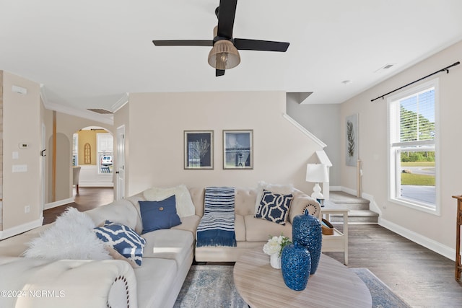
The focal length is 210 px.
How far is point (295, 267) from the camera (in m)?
1.37
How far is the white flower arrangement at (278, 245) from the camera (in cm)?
162.8
